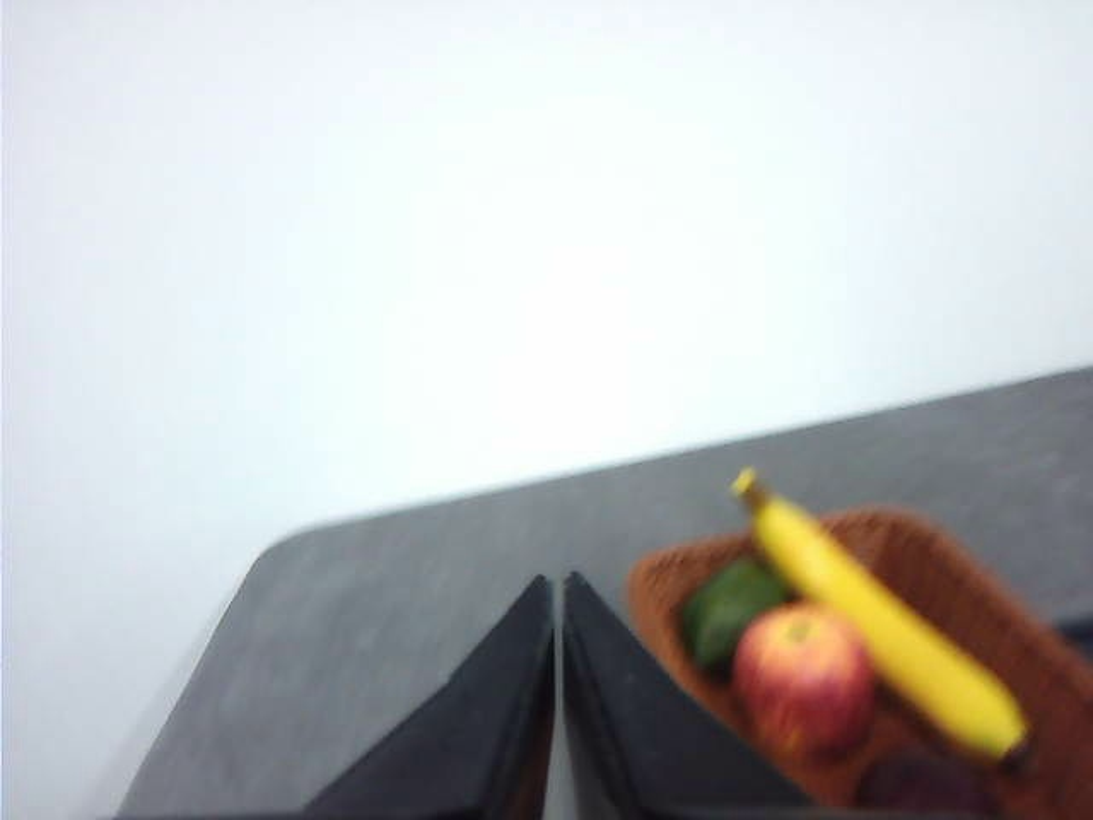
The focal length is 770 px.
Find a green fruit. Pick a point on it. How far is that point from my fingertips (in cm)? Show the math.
Where the fingertips would meet: pixel (565, 597), depth ≈ 12.3 cm
Green fruit: pixel (735, 605), depth ≈ 44.1 cm
Forward = object depth - fingertip depth = 44.1 - 12.3 = 31.8 cm
Right of the fingertips ≈ 9.9 cm
Down from the fingertips ≈ 8.1 cm
Total distance = √(forward² + right² + down²) = √(31.8² + 9.9² + 8.1²) = 34.3 cm
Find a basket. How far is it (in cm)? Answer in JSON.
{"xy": [1025, 641], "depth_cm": 38.2}
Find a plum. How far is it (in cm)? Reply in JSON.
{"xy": [931, 788], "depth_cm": 29.8}
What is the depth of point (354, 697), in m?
0.527
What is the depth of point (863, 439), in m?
0.735
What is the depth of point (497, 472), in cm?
76.6
